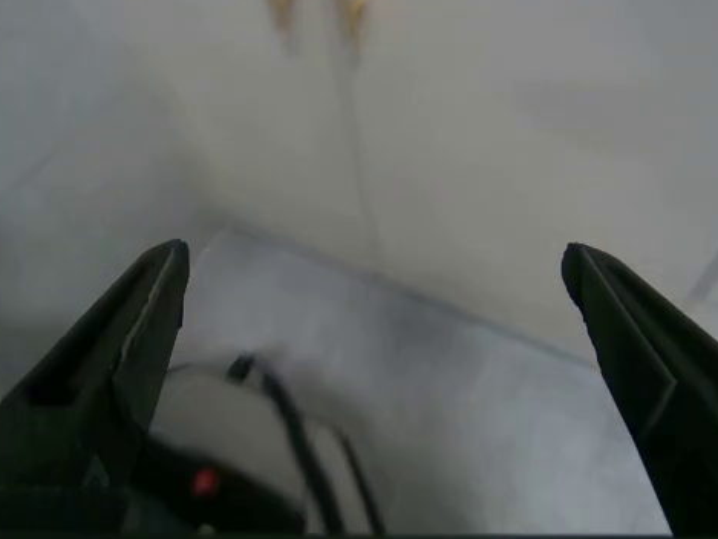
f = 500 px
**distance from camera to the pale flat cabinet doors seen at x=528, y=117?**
449 mm

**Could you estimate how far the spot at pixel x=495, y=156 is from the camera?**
505 mm

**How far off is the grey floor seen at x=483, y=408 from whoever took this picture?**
801 mm

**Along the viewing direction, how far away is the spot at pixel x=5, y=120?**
667 mm

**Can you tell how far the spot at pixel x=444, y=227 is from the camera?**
639 mm

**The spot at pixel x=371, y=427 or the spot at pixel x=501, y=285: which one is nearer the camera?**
the spot at pixel x=501, y=285

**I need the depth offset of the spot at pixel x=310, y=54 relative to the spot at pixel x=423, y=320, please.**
-363 mm

